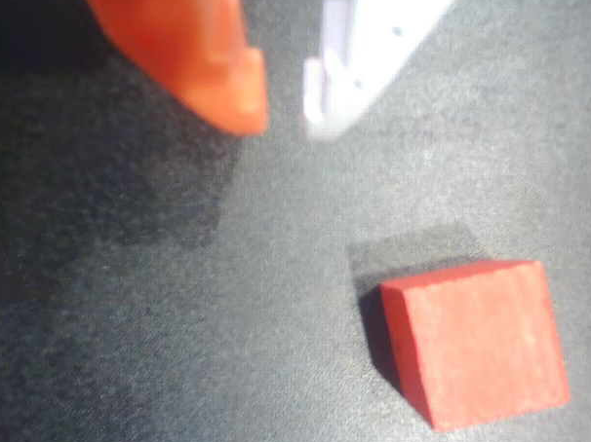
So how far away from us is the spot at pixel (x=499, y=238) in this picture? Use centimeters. 9.8 cm
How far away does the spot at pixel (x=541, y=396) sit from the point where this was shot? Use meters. 0.082 m
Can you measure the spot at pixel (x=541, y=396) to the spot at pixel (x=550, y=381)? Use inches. 0.1 in
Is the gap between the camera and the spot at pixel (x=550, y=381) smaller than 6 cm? no
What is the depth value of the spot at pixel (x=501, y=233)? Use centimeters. 9.8 cm
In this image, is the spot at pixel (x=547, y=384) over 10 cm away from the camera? no
